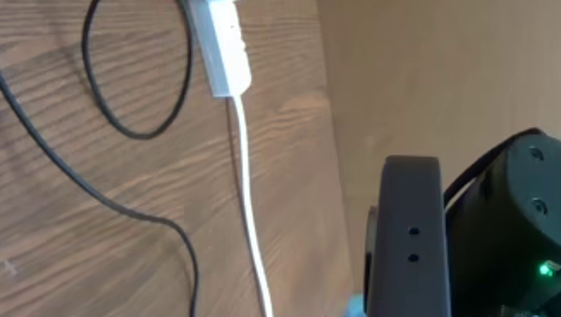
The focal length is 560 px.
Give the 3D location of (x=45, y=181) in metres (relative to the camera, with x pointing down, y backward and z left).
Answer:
(0.017, -0.416, 0.158)

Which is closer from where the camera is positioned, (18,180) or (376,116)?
(18,180)

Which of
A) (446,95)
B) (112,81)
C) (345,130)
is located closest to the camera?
(112,81)

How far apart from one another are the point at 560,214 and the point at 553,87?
2.663 ft

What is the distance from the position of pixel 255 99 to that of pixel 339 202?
1.255 ft

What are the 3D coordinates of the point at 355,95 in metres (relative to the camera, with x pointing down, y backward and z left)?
(-0.116, -1.032, -0.140)

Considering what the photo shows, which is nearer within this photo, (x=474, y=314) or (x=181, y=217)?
(x=474, y=314)

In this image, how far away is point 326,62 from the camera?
1.029 meters

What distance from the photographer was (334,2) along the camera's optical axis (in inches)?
39.29

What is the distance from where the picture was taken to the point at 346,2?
99.0 centimetres

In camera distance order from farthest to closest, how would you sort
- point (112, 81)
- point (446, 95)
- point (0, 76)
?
1. point (446, 95)
2. point (112, 81)
3. point (0, 76)

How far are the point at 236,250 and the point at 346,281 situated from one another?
466mm

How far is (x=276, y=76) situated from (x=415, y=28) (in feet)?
0.990

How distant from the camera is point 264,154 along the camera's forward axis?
755 millimetres

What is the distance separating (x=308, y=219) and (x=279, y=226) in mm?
123

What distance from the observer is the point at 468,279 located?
212 mm

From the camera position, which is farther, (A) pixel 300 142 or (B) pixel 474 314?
(A) pixel 300 142

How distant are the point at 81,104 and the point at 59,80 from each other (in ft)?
0.083

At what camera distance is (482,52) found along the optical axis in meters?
0.928

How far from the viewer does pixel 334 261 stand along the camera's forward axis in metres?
1.016

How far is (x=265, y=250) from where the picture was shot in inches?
29.12

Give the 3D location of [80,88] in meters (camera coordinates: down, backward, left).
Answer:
(-0.051, -0.453, 0.147)

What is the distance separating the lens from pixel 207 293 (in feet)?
1.972
